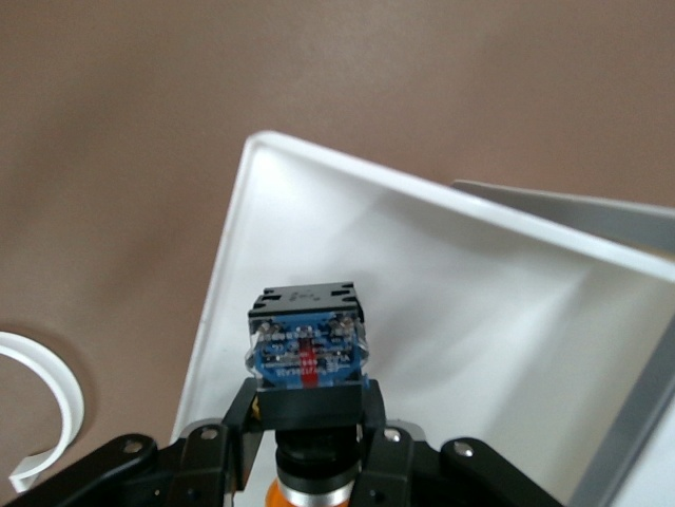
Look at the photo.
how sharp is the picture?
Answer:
a bit soft and blurry
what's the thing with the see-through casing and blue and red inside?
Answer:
it looks like some kind of small electronic part with a clear case and a blue circuit board inside.
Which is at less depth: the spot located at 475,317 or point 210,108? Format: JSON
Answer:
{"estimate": "spot located at 475,317"}
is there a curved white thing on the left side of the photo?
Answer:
yes, there's a curved white strip at the left edge.
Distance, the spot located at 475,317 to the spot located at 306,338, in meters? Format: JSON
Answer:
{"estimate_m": 0.092}
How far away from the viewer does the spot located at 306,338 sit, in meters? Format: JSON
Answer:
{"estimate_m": 0.127}
